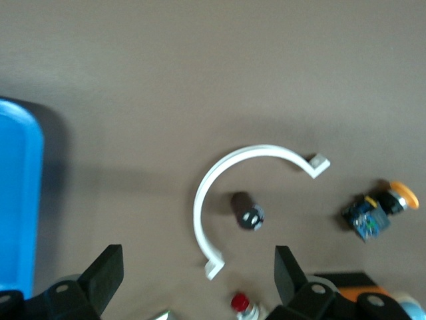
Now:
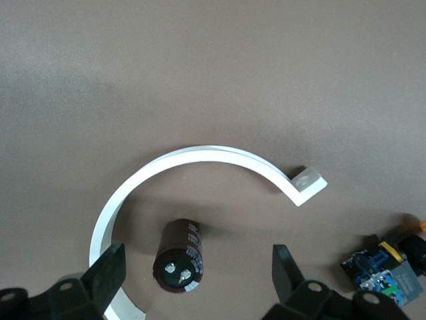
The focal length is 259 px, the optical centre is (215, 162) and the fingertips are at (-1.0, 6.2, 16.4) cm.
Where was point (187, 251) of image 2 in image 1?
[254, 207]
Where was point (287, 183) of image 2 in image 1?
[306, 164]
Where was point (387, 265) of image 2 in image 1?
[369, 210]
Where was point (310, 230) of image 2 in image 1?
[321, 193]
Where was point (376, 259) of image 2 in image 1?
[362, 208]
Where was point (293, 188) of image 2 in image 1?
[310, 167]
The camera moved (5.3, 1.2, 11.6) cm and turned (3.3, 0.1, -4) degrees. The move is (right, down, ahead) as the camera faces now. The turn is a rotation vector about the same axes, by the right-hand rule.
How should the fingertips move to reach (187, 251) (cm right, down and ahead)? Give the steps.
In image 1: (254, 207)
Lens distortion: small
Corrected for the turn = (254, 207) rotated by (-3.3, -0.1, 4) degrees = (250, 225)
Disparity in x = 250 - 187 = 63 px
Pixels from centre = 250 - 215 = 35 px
Depth = (focal length * move right - pixels from centre * move ahead) / disparity = (259 * 5.3 - 35 * 11.6) / 63 = (1372.7 - 406) / 63 = 966.7 / 63 = 15.3 cm
Right of the camera = (x - centre x) * depth / focal length = (187 - 215) * 15.3 / 259 = -1.7 cm
Down from the camera = (y - centre y) * depth / focal length = (251 - 162) * 15.3 / 259 = 5.3 cm
From the fingertips = (right, down, depth) - fingertips = (-1.7, 5.3, 15.3) - (-1.0, 6.2, 16.4) = (-0.7, -0.9, -1.1) cm
If I closed now, would that point be between the fingertips? maybe
